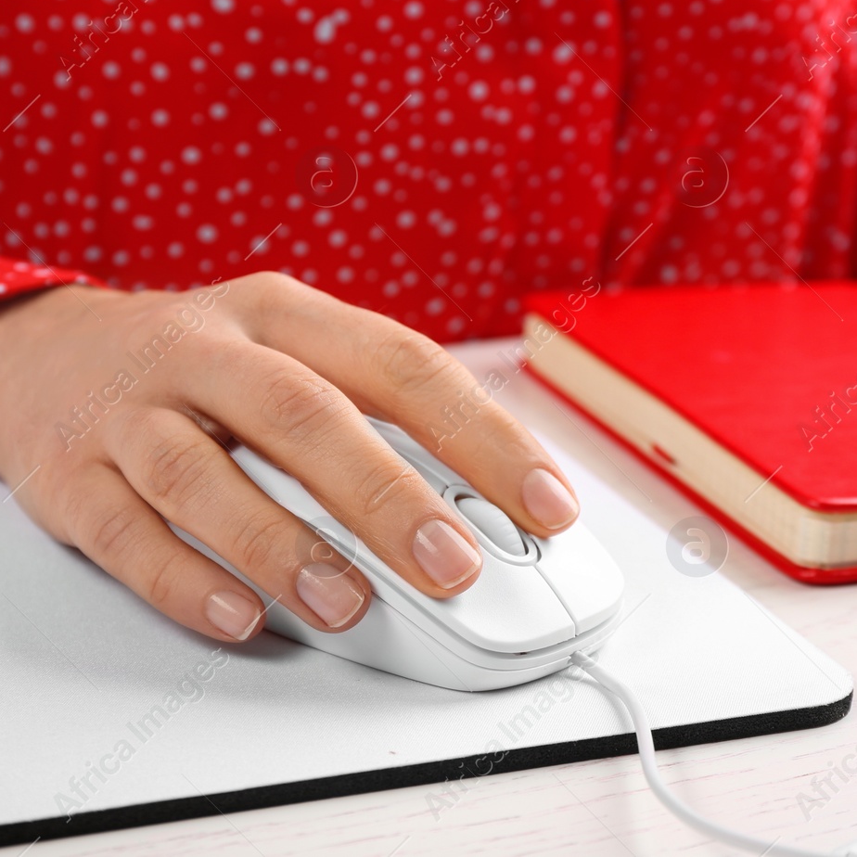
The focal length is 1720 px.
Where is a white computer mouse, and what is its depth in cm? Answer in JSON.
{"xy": [475, 620], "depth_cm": 31.2}
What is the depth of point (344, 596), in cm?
31.8
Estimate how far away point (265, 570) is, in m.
0.324
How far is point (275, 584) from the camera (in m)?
0.323
